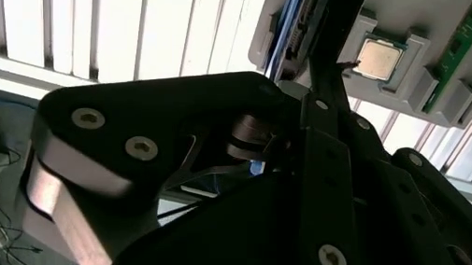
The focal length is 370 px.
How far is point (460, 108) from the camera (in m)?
0.313
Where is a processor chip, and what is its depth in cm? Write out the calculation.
Pixel: (379, 57)
Endpoints: (360, 52), (396, 67)
Size in the image = sqrt((396 - 360)^2 + (67 - 52)^2) = 39 px
Real size: about 3.2 cm
Depth = focal length * real size / size in the image = 370 * 3.2 / 39 = 30.4 cm
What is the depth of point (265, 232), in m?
0.073
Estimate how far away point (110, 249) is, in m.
0.067
